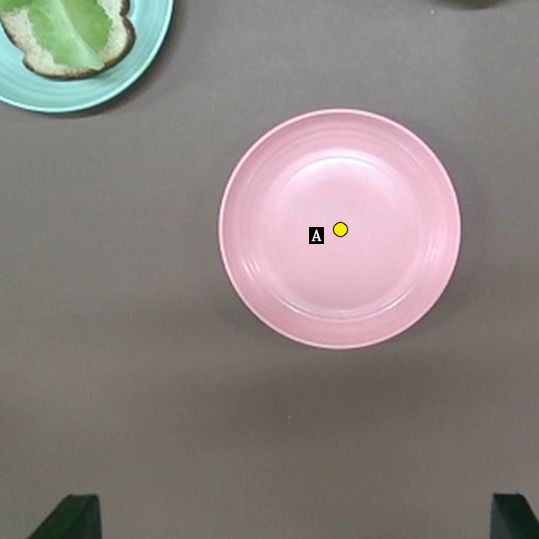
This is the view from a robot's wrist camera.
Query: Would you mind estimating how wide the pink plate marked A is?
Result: The true width of the pink plate marked A is 19.8cm.
